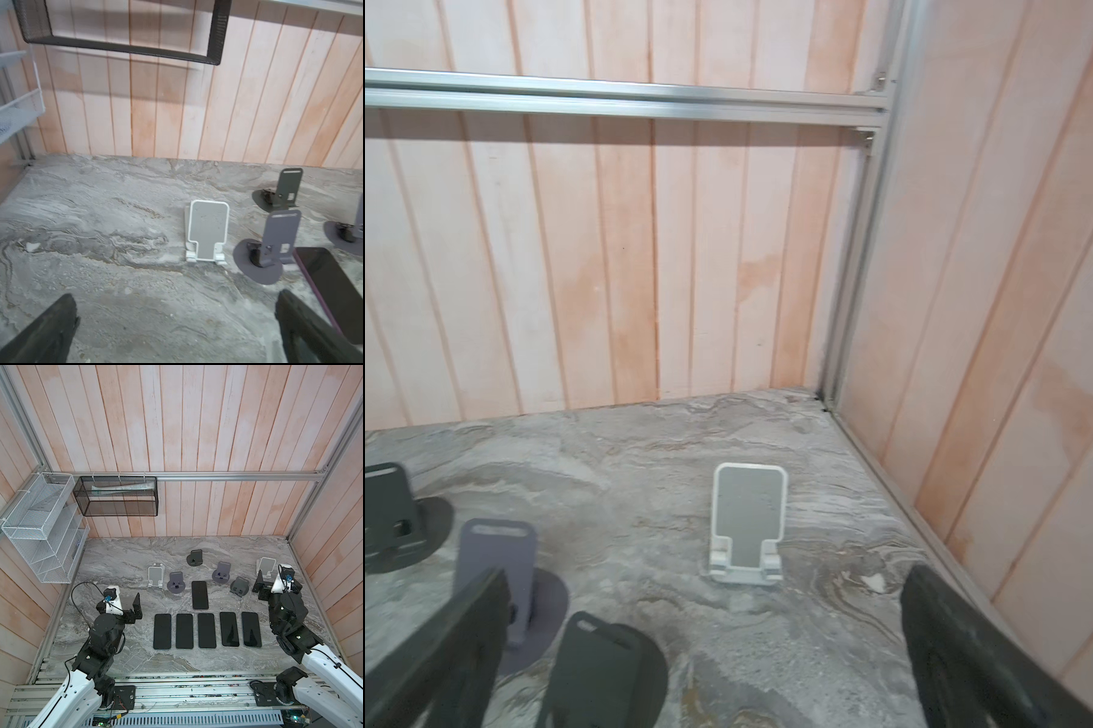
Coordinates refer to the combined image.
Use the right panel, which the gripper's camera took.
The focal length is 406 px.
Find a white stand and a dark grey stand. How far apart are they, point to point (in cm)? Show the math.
White stand: pixel (747, 524), depth ≈ 37.4 cm
Dark grey stand: pixel (601, 667), depth ≈ 26.8 cm
Gap across the image ≈ 11.7 cm
Depth gap = 37.4 - 26.8 = 10.6 cm
Straight-line distance = √(gap across the image² + depth gap²) = √(11.7² + 10.6²) = 15.8 cm
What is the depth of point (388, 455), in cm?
50.5
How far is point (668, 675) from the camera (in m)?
0.317
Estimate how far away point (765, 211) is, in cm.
55.2
